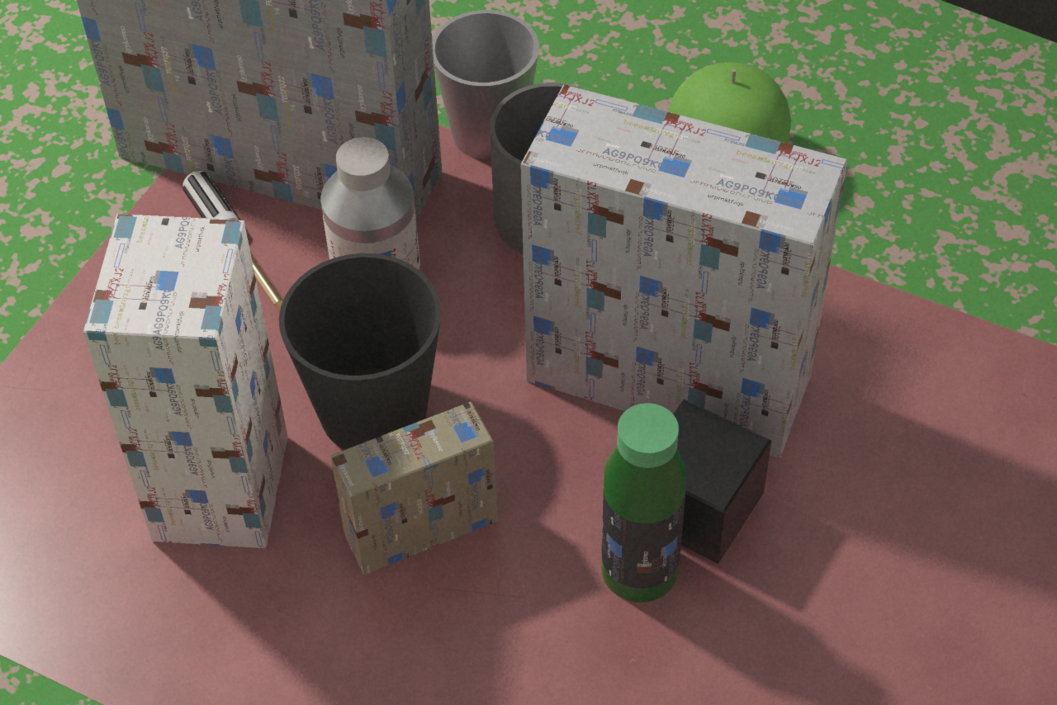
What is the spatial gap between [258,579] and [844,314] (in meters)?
0.385

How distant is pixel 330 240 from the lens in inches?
43.86

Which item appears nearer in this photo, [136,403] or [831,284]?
[136,403]

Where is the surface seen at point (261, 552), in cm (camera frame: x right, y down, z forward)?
(-14.8, 11.1, 104.8)

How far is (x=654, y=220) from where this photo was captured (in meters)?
0.962

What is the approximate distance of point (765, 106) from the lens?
3.809 ft

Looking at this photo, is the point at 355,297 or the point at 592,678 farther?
the point at 355,297

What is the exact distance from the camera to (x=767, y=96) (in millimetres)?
1165

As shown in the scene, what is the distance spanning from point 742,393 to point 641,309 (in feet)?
0.254

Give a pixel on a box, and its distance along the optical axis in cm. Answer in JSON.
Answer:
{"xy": [675, 261], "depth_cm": 98.1}

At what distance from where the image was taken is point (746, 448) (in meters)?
1.019

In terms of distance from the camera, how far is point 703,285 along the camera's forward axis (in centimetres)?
98.7

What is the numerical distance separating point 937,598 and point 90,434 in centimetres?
48.9

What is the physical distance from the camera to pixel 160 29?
111.8cm

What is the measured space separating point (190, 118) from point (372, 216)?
16.4 centimetres

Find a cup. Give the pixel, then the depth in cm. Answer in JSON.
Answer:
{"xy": [362, 338], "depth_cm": 110.1}

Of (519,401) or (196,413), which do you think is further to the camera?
(519,401)

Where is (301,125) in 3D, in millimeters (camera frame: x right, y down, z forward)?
(-137, -137, 1142)

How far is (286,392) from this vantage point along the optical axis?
43.88 inches
